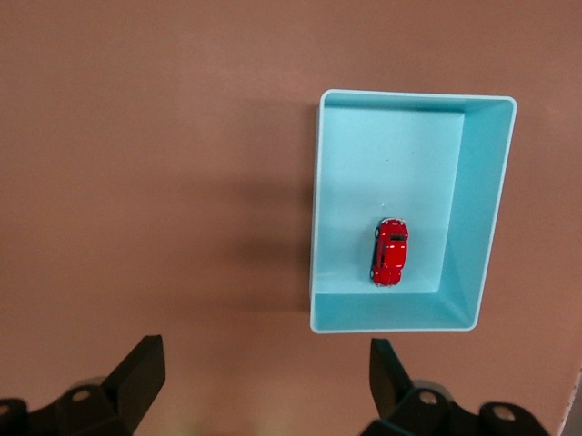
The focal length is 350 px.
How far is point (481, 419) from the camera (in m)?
0.10
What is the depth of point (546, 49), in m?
0.50
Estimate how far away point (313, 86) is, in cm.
49.3
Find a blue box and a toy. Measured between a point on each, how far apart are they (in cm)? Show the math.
Blue box: at (415, 158), depth ~ 53.0 cm
Toy: at (391, 247), depth ~ 52.8 cm
Offset across the image ~ 13.9 cm
Depth offset = 53.0 - 52.8 = 0.2 cm
Distance = sqrt(offset across the image**2 + depth offset**2) = sqrt(13.9**2 + 0.2**2) = 13.9 cm
